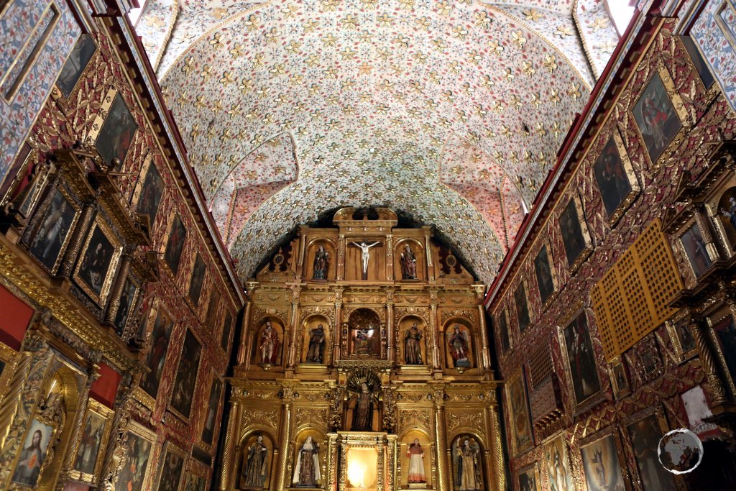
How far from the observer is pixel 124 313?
8.57 metres

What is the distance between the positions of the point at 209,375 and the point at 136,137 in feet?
24.4

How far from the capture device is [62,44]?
6.34 metres

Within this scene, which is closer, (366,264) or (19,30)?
(19,30)

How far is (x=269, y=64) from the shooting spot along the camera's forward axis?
12273 mm

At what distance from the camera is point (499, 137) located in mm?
13023

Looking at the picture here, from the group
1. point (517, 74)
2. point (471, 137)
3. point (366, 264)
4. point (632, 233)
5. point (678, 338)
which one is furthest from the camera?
point (366, 264)

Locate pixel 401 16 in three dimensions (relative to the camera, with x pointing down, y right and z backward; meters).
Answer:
(-5.25, 0.77, -11.83)

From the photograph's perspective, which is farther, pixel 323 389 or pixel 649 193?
pixel 323 389

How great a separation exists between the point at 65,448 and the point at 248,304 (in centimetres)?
1024

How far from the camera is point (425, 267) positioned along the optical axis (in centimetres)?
1819

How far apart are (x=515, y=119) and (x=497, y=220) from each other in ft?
13.8

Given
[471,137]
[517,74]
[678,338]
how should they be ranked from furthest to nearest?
[471,137] → [517,74] → [678,338]

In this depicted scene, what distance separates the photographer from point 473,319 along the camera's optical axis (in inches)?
677

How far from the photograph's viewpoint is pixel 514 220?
15.3 m

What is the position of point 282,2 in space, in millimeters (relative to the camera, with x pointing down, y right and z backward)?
(-5304, -1875, -11234)

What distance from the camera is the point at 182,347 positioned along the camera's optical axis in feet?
38.0

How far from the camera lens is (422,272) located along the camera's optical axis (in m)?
18.2

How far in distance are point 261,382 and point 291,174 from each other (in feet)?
21.5

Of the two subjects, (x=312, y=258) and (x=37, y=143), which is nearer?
(x=37, y=143)

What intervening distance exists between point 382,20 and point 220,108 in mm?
4300

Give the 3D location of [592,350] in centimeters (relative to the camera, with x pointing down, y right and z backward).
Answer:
(188, 402, -922)

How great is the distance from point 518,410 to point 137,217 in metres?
10.7
